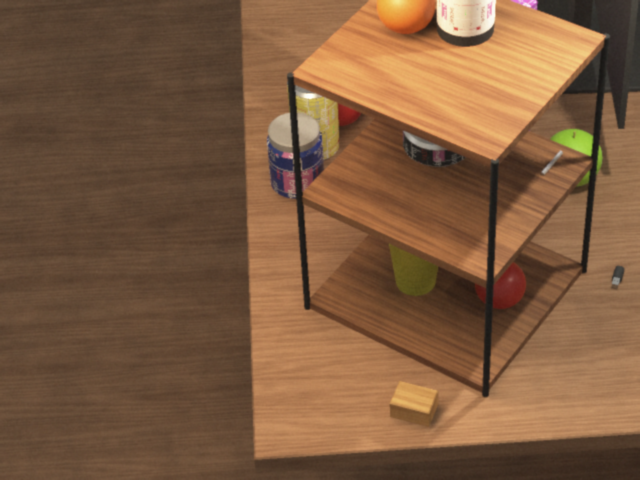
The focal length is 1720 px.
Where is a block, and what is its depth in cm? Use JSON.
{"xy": [414, 404], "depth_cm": 201.7}
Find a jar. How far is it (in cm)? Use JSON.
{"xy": [284, 153], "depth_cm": 225.0}
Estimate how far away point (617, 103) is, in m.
2.22
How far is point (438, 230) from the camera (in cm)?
197.7
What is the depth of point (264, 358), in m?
2.11
